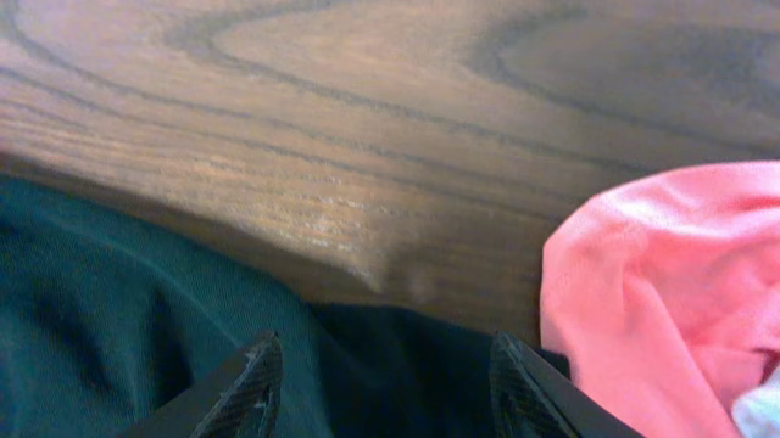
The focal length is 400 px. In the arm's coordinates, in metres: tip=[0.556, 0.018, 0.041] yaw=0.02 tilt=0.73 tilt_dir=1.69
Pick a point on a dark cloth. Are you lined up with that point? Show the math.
Dark cloth: at (131, 308)
Spot straight below the gripper: (396, 355)
Error right in the image ≈ -0.098 m
Error up in the image ≈ 0.016 m
Image right, in the arm's axes = (cos(yaw), sin(yaw)) = (cos(0.02), sin(0.02)) = (1.000, 0.020)
Image up, in the arm's axes = (-sin(yaw), cos(yaw)) = (-0.020, 1.000)
Move = error right × image right + error up × image up = -0.098 × (1.000, 0.020) + 0.016 × (-0.020, 1.000) = (-0.098, 0.014) m
Goal = tip + move = (0.556, 0.018) + (-0.098, 0.014) = (0.458, 0.032) m
Length of the move = √((-0.098)² + 0.014²) = 0.099 m
Lined up (within 0.02 m)? 0.099 ≥ 0.02, so no
